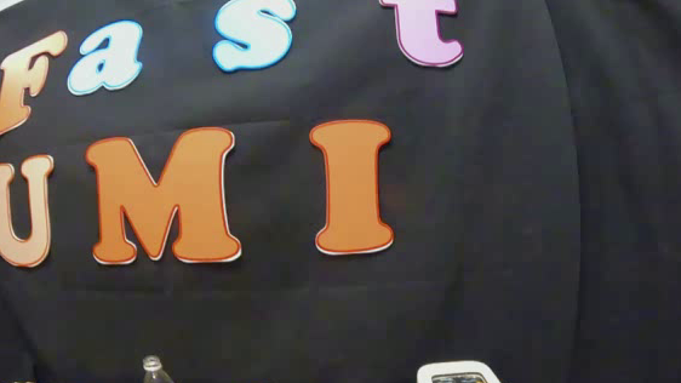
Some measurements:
* **the spot at (x=573, y=353) observed depth:** 751 mm.
* **dist the spot at (x=628, y=56) to the spot at (x=668, y=84):** 134 mm.
* **depth to the spot at (x=206, y=194):** 785 mm.
* **camera range to the spot at (x=668, y=84):** 564 mm.
* **camera-to-spot at (x=628, y=56) distance:** 654 mm.
* **depth to the spot at (x=303, y=62):** 817 mm.
* **range to the spot at (x=207, y=299):** 772 mm.
* **the spot at (x=207, y=299) to the spot at (x=573, y=353) dist:** 883 mm.
